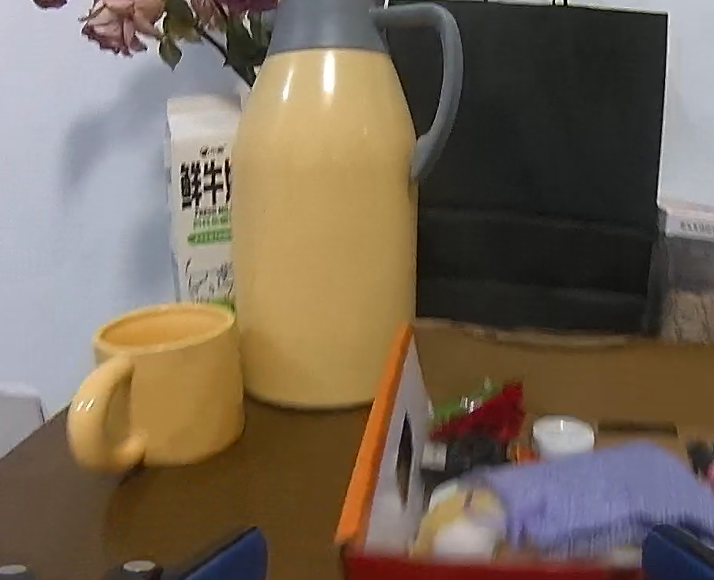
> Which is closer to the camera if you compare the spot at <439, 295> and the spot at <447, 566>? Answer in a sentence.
For the spot at <439, 295> versus the spot at <447, 566>, closer to the camera is the spot at <447, 566>.
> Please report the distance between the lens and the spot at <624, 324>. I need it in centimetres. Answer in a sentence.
Seen from the camera, the spot at <624, 324> lies at a depth of 49.9 cm.
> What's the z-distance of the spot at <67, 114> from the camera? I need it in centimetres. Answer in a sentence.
Measured from the camera, the spot at <67, 114> is 72.3 cm away.
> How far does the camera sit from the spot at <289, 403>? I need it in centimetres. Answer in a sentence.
The spot at <289, 403> sits 41.9 cm from the camera.
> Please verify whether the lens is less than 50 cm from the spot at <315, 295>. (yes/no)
Yes
